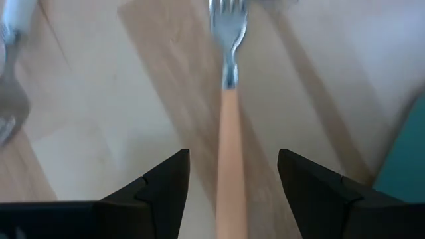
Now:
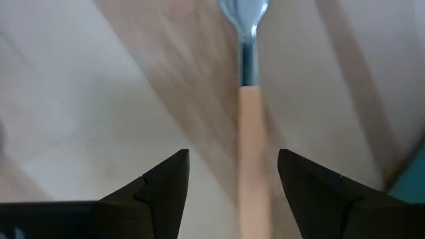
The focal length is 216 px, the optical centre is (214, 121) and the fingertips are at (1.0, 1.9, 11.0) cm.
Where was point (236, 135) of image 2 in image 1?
[217, 132]
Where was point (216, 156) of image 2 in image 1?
[200, 152]
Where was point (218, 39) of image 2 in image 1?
[209, 57]
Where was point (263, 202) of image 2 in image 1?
[241, 204]
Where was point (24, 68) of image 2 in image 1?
[61, 62]
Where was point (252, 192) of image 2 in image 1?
[230, 193]
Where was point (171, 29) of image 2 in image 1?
[176, 48]
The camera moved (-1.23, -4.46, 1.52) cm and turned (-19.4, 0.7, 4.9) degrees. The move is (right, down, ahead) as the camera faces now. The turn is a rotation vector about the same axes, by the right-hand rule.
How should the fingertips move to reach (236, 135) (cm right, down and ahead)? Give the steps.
In image 1: (217, 132)
Lens distortion: small
With the camera's turn undone = (217, 132) rotated by (19.4, -0.7, -4.9) degrees = (212, 57)
Disparity in y = 57 − 135 = -78 px
Pixels from centre = 57 − 121 = -64 px
Depth = (focal length × move down − pixels from centre × move ahead) ÷ disparity = (216 × (-4.46) − (-64) × 1.52) ÷ (-78) = (-963.36 − (-97.28)) ÷ (-78) = -866.08 ÷ (-78) = 11.1 cm
Right of the camera = (x − centre x) × depth ÷ focal length = (236 − 214) × 11.1 ÷ 216 = 1.1 cm
Down from the camera = (y − centre y) × depth ÷ focal length = (135 − 121) × 11.1 ÷ 216 = 0.7 cm
From the fingertips = (right, down, depth) − fingertips = (1.1, 0.7, 11.1) − (1.0, 1.9, 11.0) = (0.1, -1.2, 0.1) cm
Would closing now pinch that exact spot? maybe
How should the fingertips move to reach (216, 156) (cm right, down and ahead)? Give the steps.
In image 1: (200, 152)
Lens distortion: small
With the camera's turn undone = (200, 152) rotated by (19.4, -0.7, -4.9) degrees = (197, 79)
Disparity in y = 79 − 156 = -77 px
Pixels from centre = 79 − 121 = -42 px
Depth = (focal length × move down − pixels from centre × move ahead) ÷ disparity = (216 × (-4.46) − (-42) × 1.52) ÷ (-77) = (-963.36 − (-63.84)) ÷ (-77) = -899.52 ÷ (-77) = 11.7 cm
Right of the camera = (x − centre x) × depth ÷ focal length = (216 − 214) × 11.7 ÷ 216 = 0.1 cm
Down from the camera = (y − centre y) × depth ÷ focal length = (156 − 121) × 11.7 ÷ 216 = 1.9 cm
From the fingertips = (right, down, depth) − fingertips = (0.1, 1.9, 11.7) − (1.0, 1.9, 11.0) = (-0.9, 0.0, 0.7) cm
Would closing now pinch that exact spot? maybe
